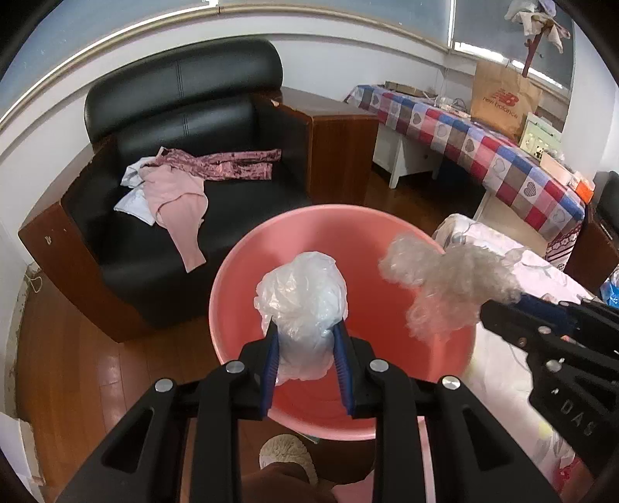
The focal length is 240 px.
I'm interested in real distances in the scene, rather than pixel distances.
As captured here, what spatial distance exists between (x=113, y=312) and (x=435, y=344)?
0.738m

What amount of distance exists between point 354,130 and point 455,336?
1.538 feet

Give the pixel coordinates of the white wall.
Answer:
(336, 58)

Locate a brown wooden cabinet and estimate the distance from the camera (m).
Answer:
(341, 147), 0.490 m

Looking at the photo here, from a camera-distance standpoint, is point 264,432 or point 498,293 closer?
point 498,293

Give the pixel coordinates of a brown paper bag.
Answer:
(503,98)

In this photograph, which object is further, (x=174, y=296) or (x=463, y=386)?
(x=174, y=296)

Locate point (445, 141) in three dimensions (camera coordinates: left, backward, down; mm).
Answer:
(-582, -784, -510)

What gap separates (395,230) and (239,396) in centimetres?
22.9

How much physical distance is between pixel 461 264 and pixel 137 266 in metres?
0.547

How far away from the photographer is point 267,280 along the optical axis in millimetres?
113

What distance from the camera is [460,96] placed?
1156mm

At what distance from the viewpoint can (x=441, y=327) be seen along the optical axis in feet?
0.363

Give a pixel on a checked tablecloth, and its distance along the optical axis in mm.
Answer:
[483, 151], 642 mm

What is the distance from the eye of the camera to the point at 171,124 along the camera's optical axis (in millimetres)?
632

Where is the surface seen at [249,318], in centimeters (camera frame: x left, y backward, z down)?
(5.8, -23.1, 5.7)

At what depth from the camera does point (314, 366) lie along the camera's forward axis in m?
0.117

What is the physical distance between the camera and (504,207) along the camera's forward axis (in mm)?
684

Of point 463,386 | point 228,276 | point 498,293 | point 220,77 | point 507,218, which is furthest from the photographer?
point 507,218

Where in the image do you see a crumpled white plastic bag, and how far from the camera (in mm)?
[302,293], 106 mm

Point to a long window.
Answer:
[115, 19]

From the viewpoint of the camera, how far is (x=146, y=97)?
1.781ft

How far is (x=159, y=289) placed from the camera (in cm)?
47.9
